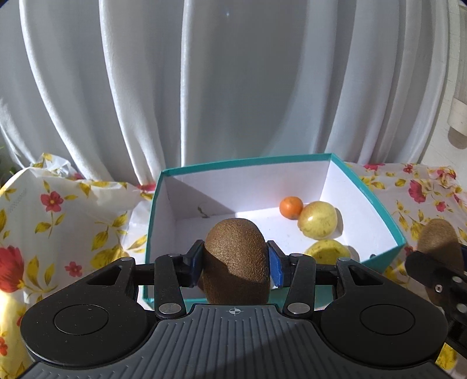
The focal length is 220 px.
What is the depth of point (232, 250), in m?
0.12
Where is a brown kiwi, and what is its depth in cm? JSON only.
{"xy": [235, 265], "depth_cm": 11.6}
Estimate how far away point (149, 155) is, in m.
0.40
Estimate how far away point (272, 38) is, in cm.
31.4
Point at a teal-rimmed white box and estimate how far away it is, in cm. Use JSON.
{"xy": [195, 196], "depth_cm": 35.6}
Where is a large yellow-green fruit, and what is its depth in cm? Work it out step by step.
Location: (317, 223)
Edge pixels: (312, 238), (324, 201)
Span in the image = sqrt((324 - 312)^2 + (238 - 201)^2) = 39 px
True span: about 6.0 cm
Distance = focal length * true span / span in the image = 220 * 6.0 / 39 = 33.8 cm
